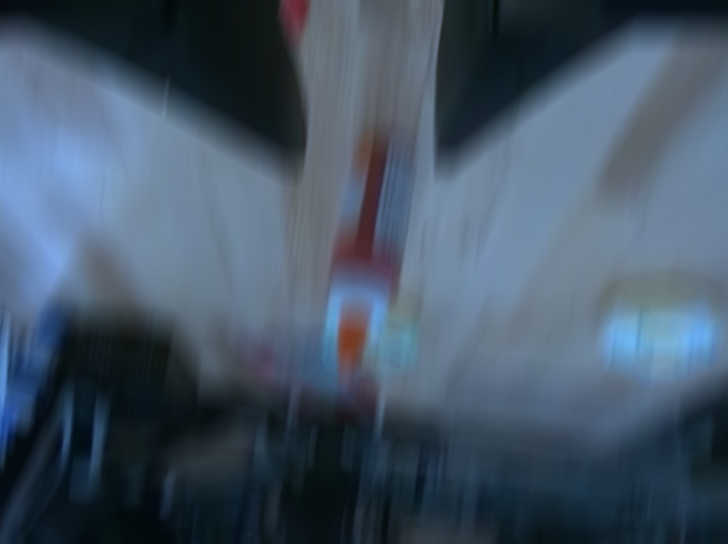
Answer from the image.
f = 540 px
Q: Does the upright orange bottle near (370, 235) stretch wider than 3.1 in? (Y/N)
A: N
